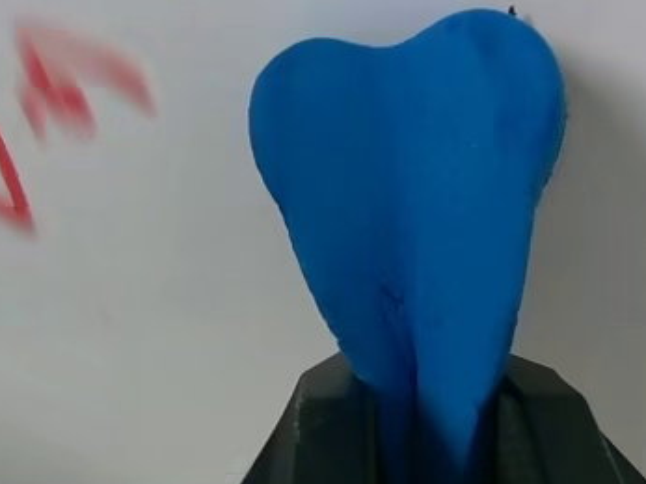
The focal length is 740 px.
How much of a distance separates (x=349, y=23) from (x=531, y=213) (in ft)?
0.136

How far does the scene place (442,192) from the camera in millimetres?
86

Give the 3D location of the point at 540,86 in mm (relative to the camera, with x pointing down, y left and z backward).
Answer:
(-18, -25, -86)

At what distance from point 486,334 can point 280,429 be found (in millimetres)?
25

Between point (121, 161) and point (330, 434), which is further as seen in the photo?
point (121, 161)

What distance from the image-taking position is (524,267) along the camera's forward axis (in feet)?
0.268

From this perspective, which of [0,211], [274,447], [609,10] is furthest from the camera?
[0,211]

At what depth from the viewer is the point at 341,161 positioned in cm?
8.8

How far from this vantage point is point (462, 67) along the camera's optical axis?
88 millimetres

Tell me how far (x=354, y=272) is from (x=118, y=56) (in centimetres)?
5.7

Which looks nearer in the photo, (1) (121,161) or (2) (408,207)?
(2) (408,207)

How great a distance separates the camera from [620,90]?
104 millimetres

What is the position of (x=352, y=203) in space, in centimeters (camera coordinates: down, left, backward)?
(-0.4, -0.4, -8.7)

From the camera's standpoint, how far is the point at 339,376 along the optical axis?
0.272 ft

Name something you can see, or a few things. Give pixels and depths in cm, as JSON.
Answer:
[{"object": "blue eraser", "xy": [408, 250], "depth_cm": 8.5}]

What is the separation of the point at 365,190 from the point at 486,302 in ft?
0.064

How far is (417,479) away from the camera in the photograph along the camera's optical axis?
0.079 m

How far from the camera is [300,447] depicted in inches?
2.80
